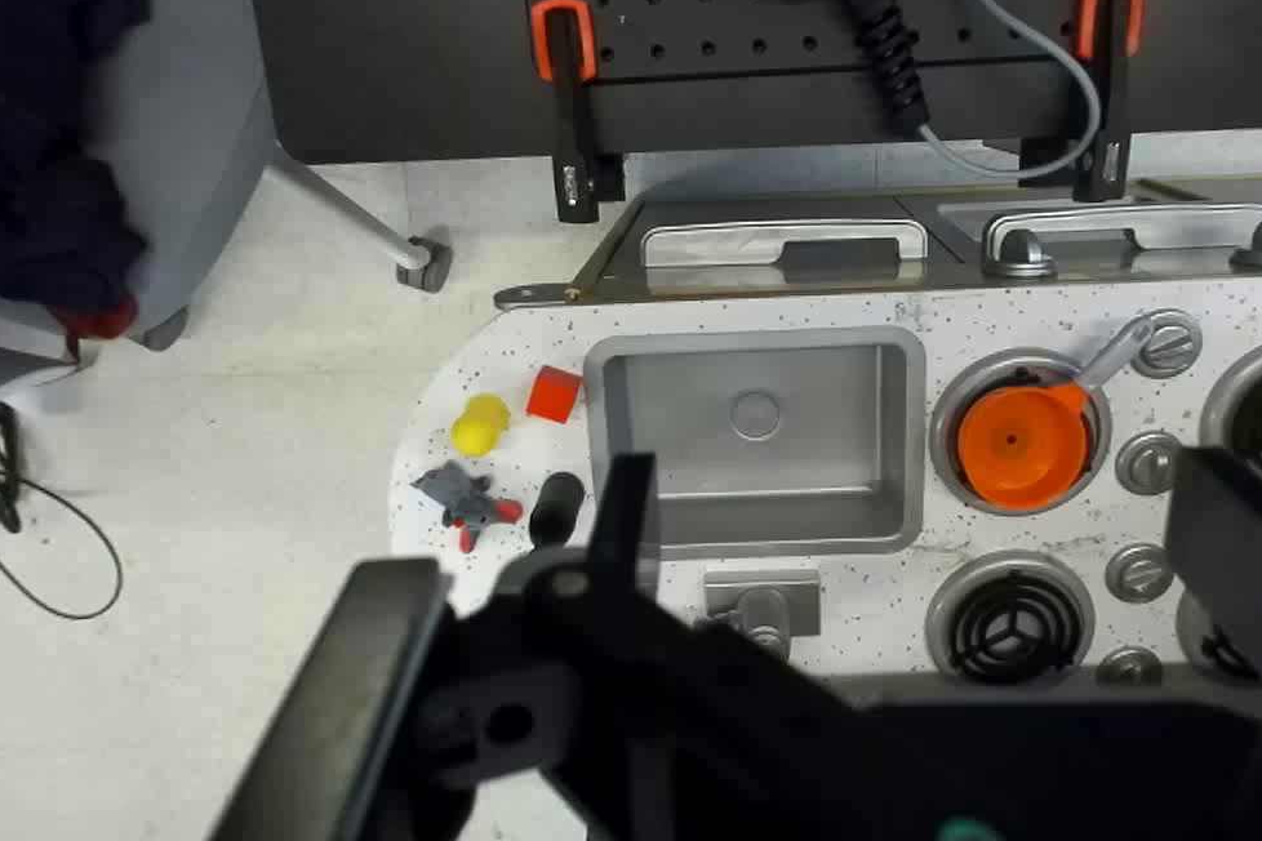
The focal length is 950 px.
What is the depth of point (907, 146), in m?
1.192
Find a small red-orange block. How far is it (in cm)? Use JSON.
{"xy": [555, 387], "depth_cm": 66.1}
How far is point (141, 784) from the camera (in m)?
1.546
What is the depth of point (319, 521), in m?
1.390
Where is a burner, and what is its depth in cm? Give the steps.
Pixel: (1008, 623)
Edge pixels: (928, 618), (1091, 618)
Apparent span = 1091 − 928 = 163 px
Physical span ≈ 12.9 cm
Distance from the camera = focal length × physical span ÷ apparent span = 950 × 12.9 ÷ 163 = 75.2 cm
